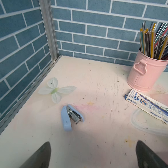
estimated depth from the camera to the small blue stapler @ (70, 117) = 0.244m.
